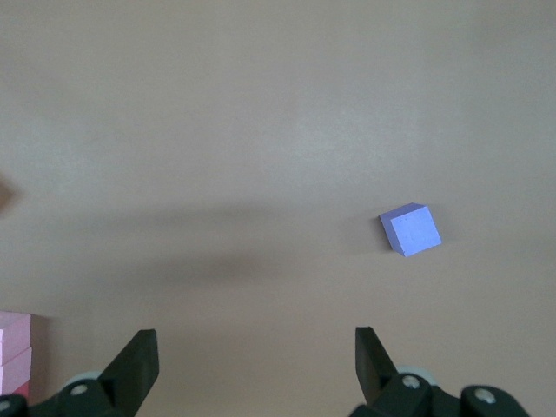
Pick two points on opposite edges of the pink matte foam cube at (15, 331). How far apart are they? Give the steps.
Real span ~ 6.9 cm
Opposite edges: (15, 313), (15, 356)
Apparent span = 356 - 313 = 43 px
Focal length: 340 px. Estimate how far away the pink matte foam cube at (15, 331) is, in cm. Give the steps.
Depth = focal length * real span / apparent span = 340 * 6.9 / 43 = 54.6 cm
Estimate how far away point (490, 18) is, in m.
0.517
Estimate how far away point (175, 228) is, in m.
0.556
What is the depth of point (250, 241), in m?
0.556
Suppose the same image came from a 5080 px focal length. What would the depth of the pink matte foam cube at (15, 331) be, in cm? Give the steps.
Depth = focal length * real span / apparent span = 5080 * 6.9 / 43 = 815.2 cm
